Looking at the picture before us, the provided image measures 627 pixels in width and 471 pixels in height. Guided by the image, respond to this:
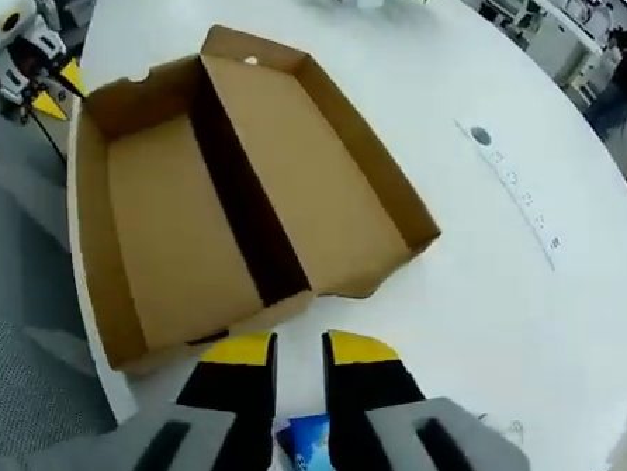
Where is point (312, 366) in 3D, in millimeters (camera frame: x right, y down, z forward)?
(1, 122, 257)

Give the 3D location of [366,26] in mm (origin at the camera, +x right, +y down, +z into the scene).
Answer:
(119, -438, 505)

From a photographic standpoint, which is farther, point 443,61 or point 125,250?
point 443,61

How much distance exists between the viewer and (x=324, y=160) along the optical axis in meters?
0.296

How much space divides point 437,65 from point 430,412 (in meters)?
0.602

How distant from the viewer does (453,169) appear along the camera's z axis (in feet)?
1.218

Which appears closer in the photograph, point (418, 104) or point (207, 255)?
point (207, 255)

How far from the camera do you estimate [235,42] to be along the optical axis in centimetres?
29.2

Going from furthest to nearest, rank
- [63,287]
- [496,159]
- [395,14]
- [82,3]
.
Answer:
1. [82,3]
2. [395,14]
3. [496,159]
4. [63,287]

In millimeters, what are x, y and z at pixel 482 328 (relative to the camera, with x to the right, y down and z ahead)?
(194, 111, 289)

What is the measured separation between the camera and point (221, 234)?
0.292 metres

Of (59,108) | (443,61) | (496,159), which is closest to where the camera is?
(59,108)

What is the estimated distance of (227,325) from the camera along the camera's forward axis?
0.848 feet

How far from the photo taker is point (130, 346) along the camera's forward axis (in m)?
0.197

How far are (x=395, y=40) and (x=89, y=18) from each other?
101.10 inches

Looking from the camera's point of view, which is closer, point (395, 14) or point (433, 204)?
point (433, 204)

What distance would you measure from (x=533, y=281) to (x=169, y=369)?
444mm

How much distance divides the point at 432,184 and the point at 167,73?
1.157ft

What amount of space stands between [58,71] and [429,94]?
1.763ft

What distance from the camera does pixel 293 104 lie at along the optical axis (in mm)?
330

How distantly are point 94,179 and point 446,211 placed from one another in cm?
40.6

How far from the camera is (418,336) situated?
279 millimetres

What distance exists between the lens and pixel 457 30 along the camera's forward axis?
1.913ft
